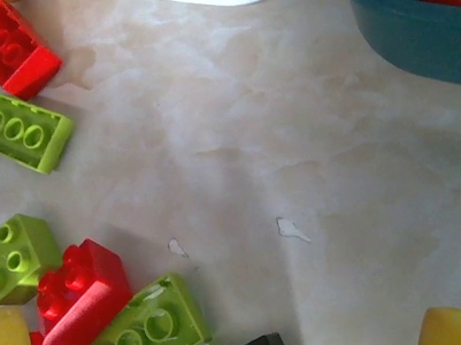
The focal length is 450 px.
If the red two-by-two brick at 6,43 were knocked straight sideways toward the closer of the photo's left and right edges, which edge would it head for, right or left?
=> Left
Plotting raw top-origin pixel (x, y) centers on a standard y-up chart, which point sits nearer the chart's top, the red two-by-two brick at 6,43 or the green brick at 21,252?
=> The green brick
